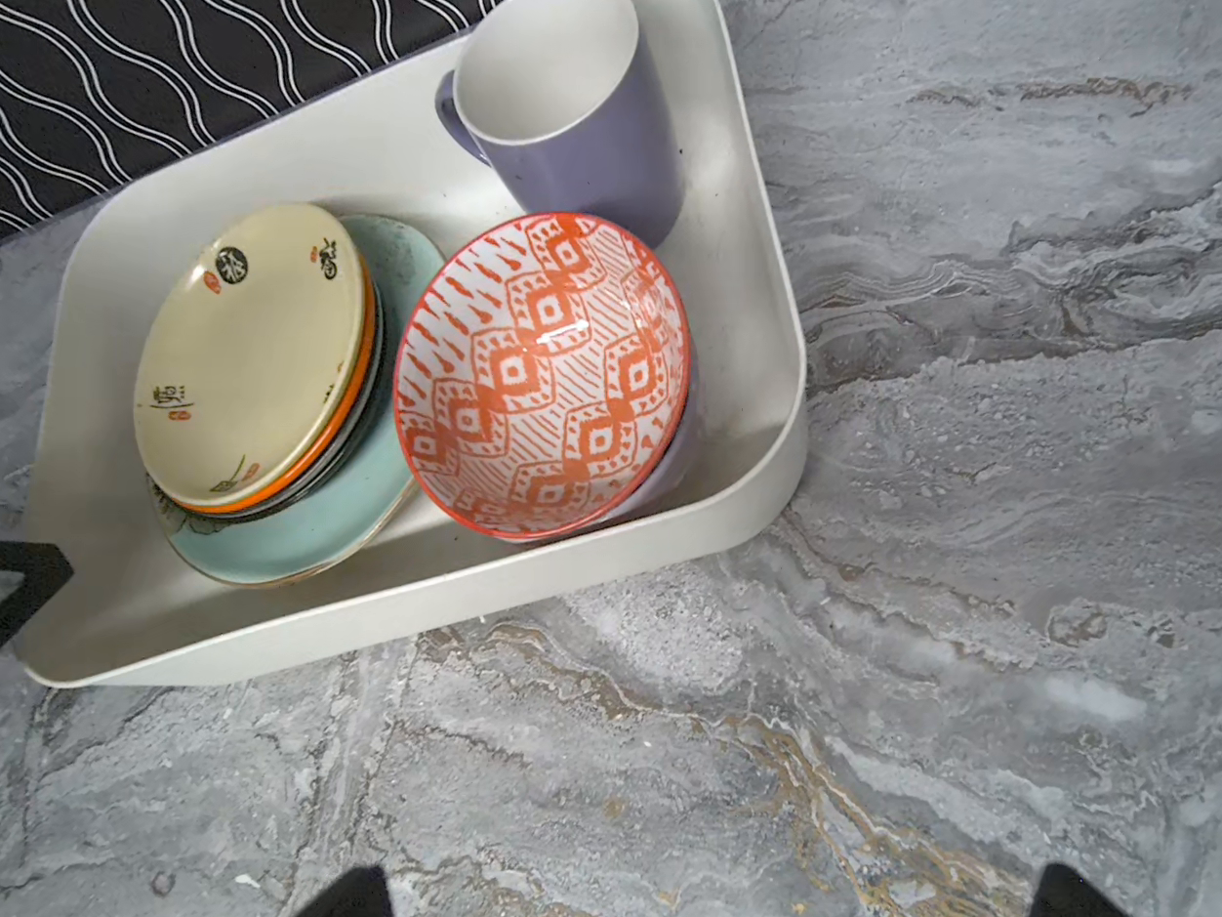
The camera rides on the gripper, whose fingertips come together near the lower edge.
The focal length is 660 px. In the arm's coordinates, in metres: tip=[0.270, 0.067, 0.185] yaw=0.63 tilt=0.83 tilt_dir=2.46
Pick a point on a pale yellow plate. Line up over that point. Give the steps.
Pale yellow plate: pixel (252, 353)
Where the gripper would land: (822, 817)
Gap right in the picture ≈ -0.282 m
Gap up in the picture ≈ 0.212 m
Picture right, in the arm's axes = (cos(yaw), sin(yaw)) = (cos(0.63), sin(0.63)) = (0.808, 0.589)
Picture up, in the arm's axes = (-sin(yaw), cos(yaw)) = (-0.589, 0.808)
Move = gap right × picture right + gap up × picture up = -0.282 × (0.808, 0.589) + 0.212 × (-0.589, 0.808) = (-0.353, 0.005) m
Target = tip + move = (0.270, 0.067) + (-0.353, 0.005) = (-0.083, 0.072) m
Length of the move = √((-0.353)² + 0.005²) = 0.353 m
Lined up before moving (within 0.02 m)? 0.353 ≥ 0.02, so no
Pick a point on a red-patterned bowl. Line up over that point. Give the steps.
Red-patterned bowl: pixel (540, 372)
Where the gripper would land: (822, 817)
Gap right in the picture ≈ -0.111 m
Gap up in the picture ≈ 0.174 m
Picture right, in the arm's axes = (cos(yaw), sin(yaw)) = (cos(0.63), sin(0.63)) = (0.808, 0.589)
Picture up, in the arm's axes = (-sin(yaw), cos(yaw)) = (-0.589, 0.808)
Move = gap right × picture right + gap up × picture up = -0.111 × (0.808, 0.589) + 0.174 × (-0.589, 0.808) = (-0.192, 0.075) m
Target = tip + move = (0.270, 0.067) + (-0.192, 0.075) = (0.078, 0.142) m
Length of the move = √((-0.192)² + 0.075²) = 0.206 m
Lined up before moving (within 0.02 m)? 0.206 ≥ 0.02, so no
